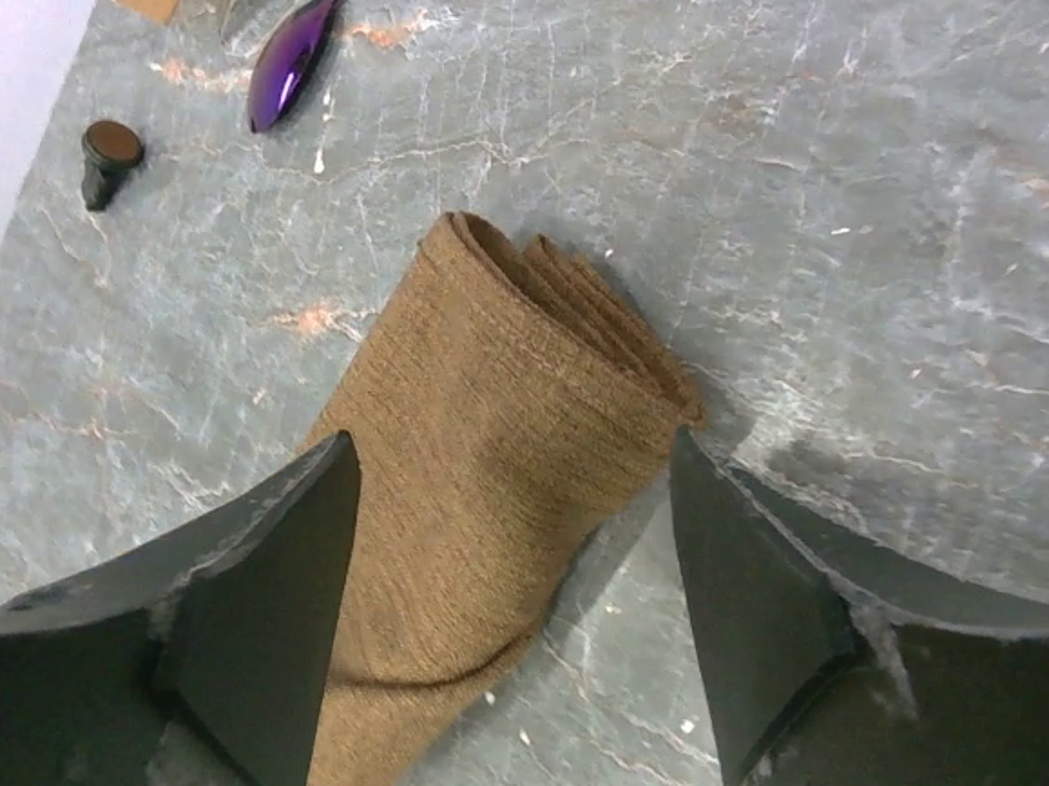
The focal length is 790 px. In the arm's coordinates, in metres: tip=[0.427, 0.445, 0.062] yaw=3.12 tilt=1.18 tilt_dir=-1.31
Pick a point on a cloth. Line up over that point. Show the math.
Cloth: at (511, 402)
Where the gripper would land: (574, 457)
Error right in the image ≈ -0.013 m
Error up in the image ≈ 0.012 m
Image right, in the arm's axes = (cos(yaw), sin(yaw)) = (cos(3.12), sin(3.12)) = (-1.000, 0.022)
Image up, in the arm's axes = (-sin(yaw), cos(yaw)) = (-0.022, -1.000)
Move = error right × image right + error up × image up = -0.013 × (-1.000, 0.022) + 0.012 × (-0.022, -1.000) = (0.013, -0.012) m
Goal = tip + move = (0.427, 0.445) + (0.013, -0.012) = (0.440, 0.433) m
Distance to move = √(0.013² + (-0.012)²) = 0.018 m
Lined up already (within 0.02 m)? 0.018 < 0.02, so yes
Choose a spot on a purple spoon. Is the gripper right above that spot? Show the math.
Purple spoon: at (298, 40)
Where the gripper would land: (574, 457)
Error right in the image ≈ -0.119 m
Error up in the image ≈ 0.154 m
Image right, in the arm's axes = (cos(yaw), sin(yaw)) = (cos(3.12), sin(3.12)) = (-1.000, 0.022)
Image up, in the arm's axes = (-sin(yaw), cos(yaw)) = (-0.022, -1.000)
Move = error right × image right + error up × image up = -0.119 × (-1.000, 0.022) + 0.154 × (-0.022, -1.000) = (0.116, -0.157) m
Goal = tip + move = (0.427, 0.445) + (0.116, -0.157) = (0.543, 0.288) m
Distance to move = √(0.116² + (-0.157)²) = 0.195 m
Lined up (within 0.02 m)? 0.195 ≥ 0.02, so no
